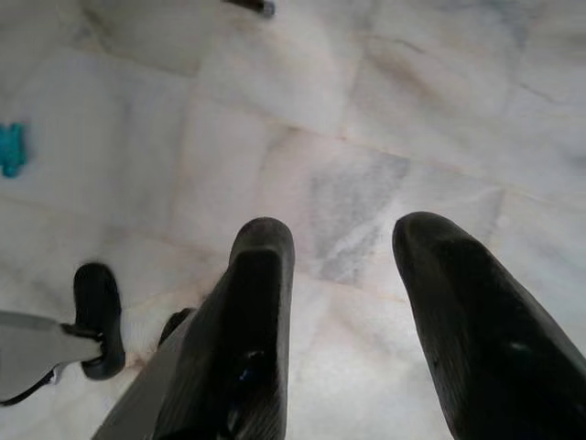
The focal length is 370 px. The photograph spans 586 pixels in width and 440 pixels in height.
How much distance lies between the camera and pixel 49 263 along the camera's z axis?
2.060ft

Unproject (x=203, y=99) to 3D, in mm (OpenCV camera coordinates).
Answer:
(-155, -204, 641)

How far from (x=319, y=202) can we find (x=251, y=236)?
0.558m

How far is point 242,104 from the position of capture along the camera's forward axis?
2.109 feet

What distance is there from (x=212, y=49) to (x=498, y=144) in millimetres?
530

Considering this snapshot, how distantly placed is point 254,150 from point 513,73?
0.484 metres

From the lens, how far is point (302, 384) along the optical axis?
638 mm

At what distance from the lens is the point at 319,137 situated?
0.647 meters

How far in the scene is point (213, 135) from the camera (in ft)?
2.101

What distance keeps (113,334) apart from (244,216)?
28.8 centimetres

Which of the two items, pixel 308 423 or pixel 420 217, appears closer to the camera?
pixel 420 217

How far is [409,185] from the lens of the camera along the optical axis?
2.134 ft

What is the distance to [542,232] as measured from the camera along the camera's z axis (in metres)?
0.655

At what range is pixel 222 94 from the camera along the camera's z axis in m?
0.642

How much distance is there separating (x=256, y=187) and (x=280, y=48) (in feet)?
0.813

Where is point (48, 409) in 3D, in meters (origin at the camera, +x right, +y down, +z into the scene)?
(-0.411, 0.321, 0.625)

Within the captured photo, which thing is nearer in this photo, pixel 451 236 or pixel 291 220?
pixel 451 236

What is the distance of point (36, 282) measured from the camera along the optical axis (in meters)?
0.627

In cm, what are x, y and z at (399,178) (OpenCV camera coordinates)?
(18.6, -6.9, 65.0)

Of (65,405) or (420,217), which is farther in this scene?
(65,405)

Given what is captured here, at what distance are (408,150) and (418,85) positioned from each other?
0.387 feet
